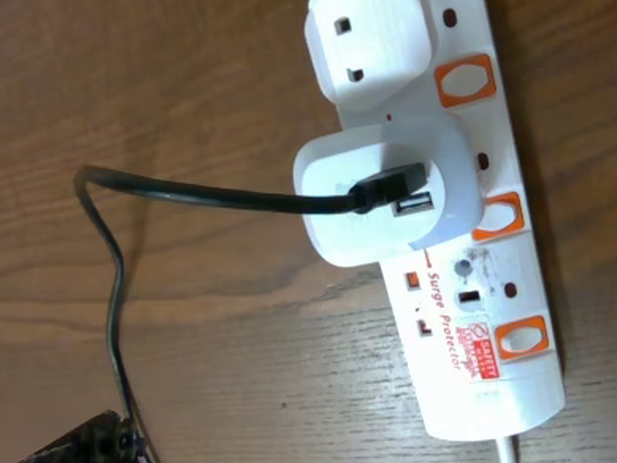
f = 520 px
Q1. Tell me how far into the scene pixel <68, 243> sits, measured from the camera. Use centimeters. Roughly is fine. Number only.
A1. 33

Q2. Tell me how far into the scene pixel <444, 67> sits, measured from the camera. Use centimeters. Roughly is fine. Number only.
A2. 19

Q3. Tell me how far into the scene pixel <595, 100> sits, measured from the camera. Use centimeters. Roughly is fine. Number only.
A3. 20

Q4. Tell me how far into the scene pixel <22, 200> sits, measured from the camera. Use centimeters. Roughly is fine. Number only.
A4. 33

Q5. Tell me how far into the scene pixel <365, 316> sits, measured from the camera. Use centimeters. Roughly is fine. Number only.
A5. 26

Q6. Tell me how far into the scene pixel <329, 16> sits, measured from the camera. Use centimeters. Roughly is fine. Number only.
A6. 20

